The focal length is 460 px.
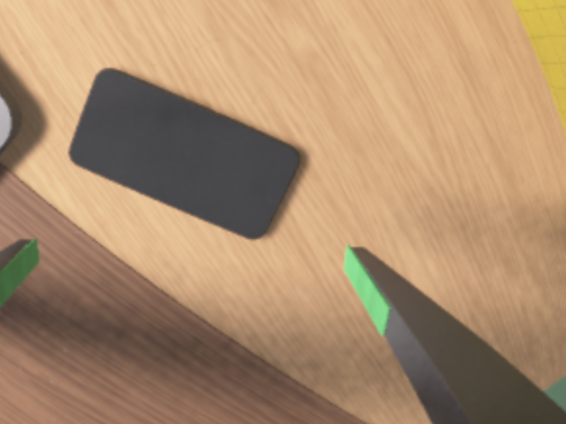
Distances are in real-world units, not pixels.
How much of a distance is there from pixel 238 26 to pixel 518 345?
0.378 metres

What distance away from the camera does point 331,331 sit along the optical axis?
35.8 centimetres

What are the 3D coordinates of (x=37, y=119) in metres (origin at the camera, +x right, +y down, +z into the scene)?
(-0.170, -0.063, 0.279)

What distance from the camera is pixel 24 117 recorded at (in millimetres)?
277

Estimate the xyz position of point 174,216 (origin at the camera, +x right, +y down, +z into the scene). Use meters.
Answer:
(-0.076, 0.004, 0.313)

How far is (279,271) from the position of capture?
335 mm

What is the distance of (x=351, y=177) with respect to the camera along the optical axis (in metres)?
0.319

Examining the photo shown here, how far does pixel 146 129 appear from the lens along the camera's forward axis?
28.3cm

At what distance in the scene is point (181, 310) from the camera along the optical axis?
0.335m

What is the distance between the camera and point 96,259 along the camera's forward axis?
1.032ft

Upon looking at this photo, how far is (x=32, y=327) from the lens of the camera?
1.076ft
